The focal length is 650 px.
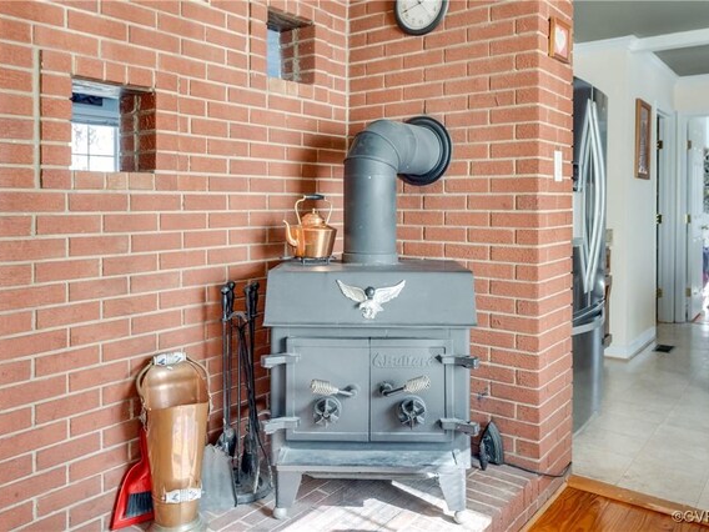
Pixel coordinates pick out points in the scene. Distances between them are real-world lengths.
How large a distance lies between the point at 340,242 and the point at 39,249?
1300mm

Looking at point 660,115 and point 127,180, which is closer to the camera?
point 127,180

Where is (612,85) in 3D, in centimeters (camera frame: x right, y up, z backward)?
(195, 137, -495)

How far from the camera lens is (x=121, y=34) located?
6.36 feet

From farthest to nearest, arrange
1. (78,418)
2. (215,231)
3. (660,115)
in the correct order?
1. (660,115)
2. (215,231)
3. (78,418)

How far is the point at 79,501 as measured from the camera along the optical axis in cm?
189

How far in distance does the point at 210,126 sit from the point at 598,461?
85.5 inches

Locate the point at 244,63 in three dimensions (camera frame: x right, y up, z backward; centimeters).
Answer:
(-39, 72, -232)

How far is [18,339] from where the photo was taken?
1.70 metres

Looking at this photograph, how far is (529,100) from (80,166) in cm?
160

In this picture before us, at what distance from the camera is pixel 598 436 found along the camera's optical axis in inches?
126

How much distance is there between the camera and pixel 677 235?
6.29 m

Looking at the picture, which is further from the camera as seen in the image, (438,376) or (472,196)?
(472,196)

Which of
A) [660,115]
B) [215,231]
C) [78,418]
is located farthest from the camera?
[660,115]

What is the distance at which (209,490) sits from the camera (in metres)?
2.07

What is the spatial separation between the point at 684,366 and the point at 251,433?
3.62 metres

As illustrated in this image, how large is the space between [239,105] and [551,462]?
5.81ft

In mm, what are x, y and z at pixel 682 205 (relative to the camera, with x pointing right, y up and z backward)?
(3138, 580, -6256)

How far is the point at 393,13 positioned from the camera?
104 inches

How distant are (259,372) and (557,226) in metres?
1.27

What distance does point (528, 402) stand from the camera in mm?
2396

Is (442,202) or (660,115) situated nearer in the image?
(442,202)

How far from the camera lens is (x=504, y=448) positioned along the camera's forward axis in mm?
2454
